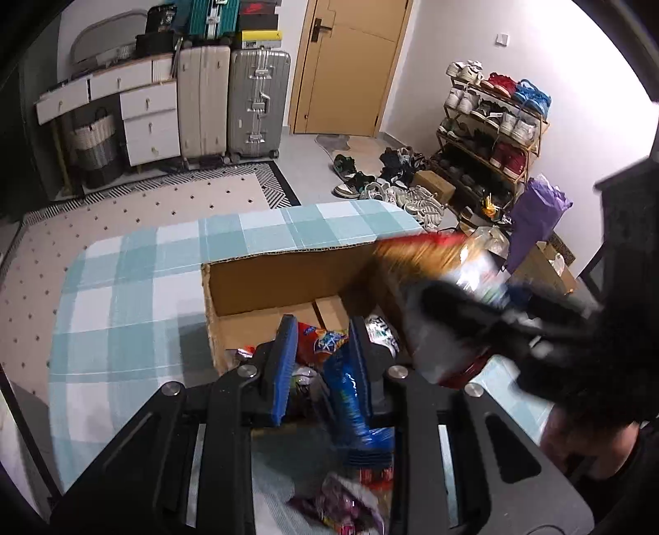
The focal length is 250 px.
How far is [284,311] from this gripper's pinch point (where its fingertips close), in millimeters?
252

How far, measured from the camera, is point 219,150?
1.805 meters

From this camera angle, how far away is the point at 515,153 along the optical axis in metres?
1.247

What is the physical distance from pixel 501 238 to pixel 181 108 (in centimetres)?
226.0

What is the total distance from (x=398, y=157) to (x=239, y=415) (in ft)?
8.443

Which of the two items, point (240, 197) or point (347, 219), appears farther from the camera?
point (240, 197)

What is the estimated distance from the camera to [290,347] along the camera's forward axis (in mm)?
96

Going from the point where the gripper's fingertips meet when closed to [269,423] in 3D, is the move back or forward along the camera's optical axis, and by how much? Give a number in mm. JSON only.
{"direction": "back", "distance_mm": 68}

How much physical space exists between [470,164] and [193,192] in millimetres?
2138

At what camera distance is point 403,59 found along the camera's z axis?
2.183 m

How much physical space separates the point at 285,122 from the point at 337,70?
834mm

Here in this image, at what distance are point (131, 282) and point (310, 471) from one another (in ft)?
1.325

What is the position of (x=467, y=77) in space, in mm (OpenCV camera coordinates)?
(1083, -1370, 1305)

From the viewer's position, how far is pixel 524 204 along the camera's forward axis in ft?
4.109

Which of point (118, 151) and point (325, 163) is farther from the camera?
point (325, 163)

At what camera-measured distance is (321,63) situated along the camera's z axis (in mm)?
2072

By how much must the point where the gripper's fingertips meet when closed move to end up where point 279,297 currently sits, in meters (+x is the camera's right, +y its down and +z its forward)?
(-0.062, 0.019, 0.222)

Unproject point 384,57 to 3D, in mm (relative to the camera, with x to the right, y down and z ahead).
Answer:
(697, -2287, 2147)

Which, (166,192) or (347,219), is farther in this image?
(166,192)

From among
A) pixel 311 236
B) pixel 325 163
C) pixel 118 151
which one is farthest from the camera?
pixel 325 163

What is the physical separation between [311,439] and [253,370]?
0.839 ft

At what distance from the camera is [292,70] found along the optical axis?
6.738 feet

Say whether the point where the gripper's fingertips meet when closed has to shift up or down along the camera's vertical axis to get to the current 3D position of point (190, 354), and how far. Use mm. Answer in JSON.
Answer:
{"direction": "down", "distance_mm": 98}

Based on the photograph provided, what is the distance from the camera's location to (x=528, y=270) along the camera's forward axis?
1.227m

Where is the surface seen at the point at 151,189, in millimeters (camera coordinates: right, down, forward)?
(-1198, -492, 1436)

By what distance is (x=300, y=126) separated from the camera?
2576 millimetres

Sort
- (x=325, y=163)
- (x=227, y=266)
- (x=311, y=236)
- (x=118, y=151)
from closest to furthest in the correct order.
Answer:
1. (x=227, y=266)
2. (x=311, y=236)
3. (x=118, y=151)
4. (x=325, y=163)
